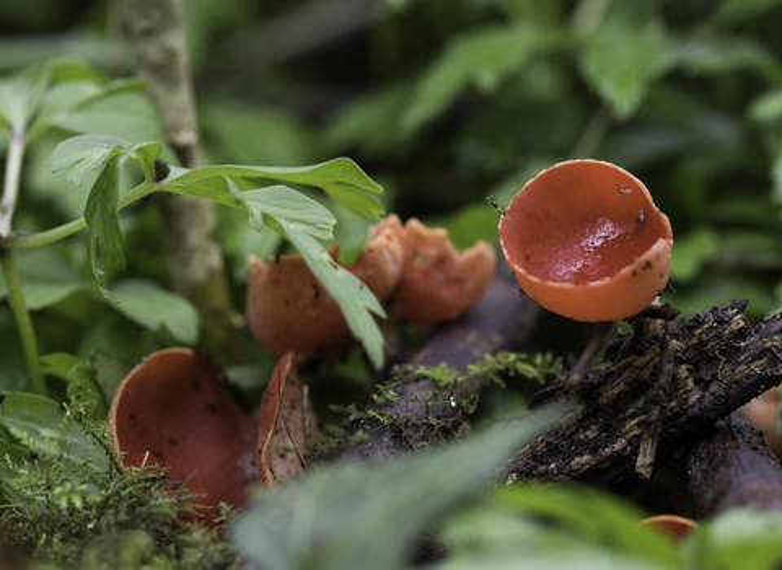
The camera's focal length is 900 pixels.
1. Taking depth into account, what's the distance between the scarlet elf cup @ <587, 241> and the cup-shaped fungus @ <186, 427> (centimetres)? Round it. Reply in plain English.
Around 10cm.
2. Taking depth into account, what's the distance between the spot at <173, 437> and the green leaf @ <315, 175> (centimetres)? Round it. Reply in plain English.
Around 7cm.
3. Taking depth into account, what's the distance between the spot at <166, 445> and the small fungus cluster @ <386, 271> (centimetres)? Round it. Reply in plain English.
Around 7cm.
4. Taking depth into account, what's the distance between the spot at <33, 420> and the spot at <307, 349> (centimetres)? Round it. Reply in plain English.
Around 7cm.
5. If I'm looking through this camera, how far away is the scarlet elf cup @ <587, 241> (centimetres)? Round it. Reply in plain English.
The scarlet elf cup @ <587, 241> sits about 20cm away.
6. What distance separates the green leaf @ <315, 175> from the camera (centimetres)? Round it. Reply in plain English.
Its depth is about 20cm.
